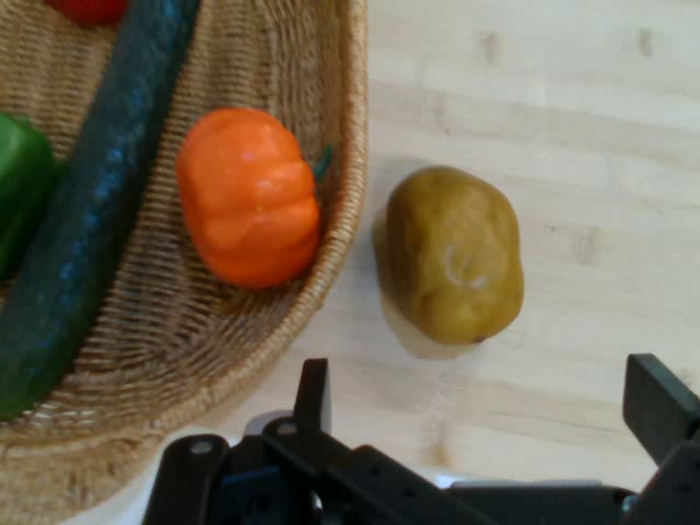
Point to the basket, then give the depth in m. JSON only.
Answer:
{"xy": [328, 236], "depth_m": 0.283}

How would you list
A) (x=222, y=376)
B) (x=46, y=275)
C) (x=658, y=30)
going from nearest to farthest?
1. (x=222, y=376)
2. (x=46, y=275)
3. (x=658, y=30)

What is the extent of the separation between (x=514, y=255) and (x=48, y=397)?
0.230 meters

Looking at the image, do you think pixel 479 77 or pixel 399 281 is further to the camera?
pixel 479 77

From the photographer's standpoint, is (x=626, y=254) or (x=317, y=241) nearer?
(x=317, y=241)

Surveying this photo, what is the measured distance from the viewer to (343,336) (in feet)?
1.137

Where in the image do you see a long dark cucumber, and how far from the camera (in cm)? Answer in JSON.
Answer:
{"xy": [86, 207], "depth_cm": 30.5}

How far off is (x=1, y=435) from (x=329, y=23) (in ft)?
0.848

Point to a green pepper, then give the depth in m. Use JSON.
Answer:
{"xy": [21, 187], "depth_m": 0.301}

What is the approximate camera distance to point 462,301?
0.996ft

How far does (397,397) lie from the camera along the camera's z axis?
339 mm

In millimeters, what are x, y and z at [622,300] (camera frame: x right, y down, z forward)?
(148, 21, 363)

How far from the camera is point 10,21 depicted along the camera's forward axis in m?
0.387

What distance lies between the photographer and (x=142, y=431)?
0.250 metres

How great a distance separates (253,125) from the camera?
287mm

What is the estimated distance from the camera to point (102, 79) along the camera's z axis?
32.9 centimetres

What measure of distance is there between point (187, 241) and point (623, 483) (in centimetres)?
25.3

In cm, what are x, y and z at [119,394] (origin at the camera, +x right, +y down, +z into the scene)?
(-11.0, 6.3, 31.9)

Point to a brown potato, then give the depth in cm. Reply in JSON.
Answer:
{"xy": [452, 255], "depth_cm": 30.7}

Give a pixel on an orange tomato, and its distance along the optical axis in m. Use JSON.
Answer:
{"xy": [247, 196], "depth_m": 0.276}

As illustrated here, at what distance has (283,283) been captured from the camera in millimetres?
334

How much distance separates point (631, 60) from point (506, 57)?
0.258 ft
